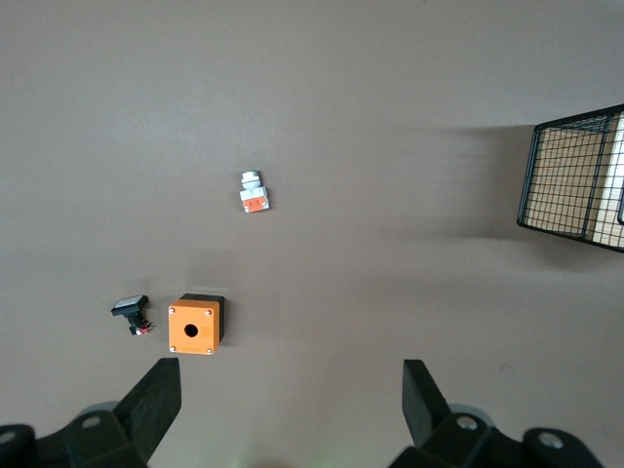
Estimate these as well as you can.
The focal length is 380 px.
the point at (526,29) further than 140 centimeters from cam No.
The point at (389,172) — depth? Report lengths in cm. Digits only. 59.9
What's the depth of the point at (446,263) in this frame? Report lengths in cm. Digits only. 62.0
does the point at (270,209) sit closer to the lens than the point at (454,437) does No.
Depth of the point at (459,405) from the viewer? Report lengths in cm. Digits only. 66.0
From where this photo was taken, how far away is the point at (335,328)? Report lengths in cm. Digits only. 64.5
